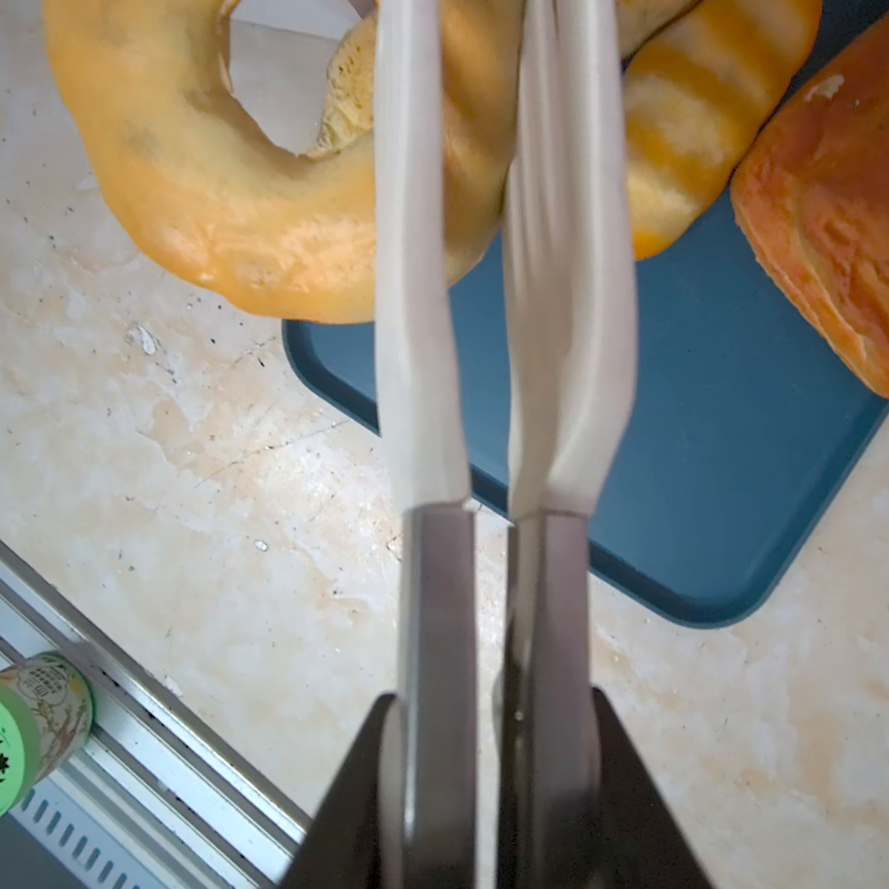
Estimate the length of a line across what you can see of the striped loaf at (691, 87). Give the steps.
Real size: about 5.8 cm
Endpoints: (637, 53), (758, 130)
Apparent size = sqrt((758 - 637)^2 + (130 - 53)^2) = 143 px
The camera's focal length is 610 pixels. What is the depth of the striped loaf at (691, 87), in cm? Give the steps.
Depth = focal length * real size / apparent size = 610 * 5.8 / 143 = 24.7 cm
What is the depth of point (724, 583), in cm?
29.0
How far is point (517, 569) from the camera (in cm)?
7.7
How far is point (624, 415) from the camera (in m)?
0.076
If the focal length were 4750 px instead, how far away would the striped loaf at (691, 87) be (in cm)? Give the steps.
Depth = focal length * real size / apparent size = 4750 * 5.8 / 143 = 192.7 cm
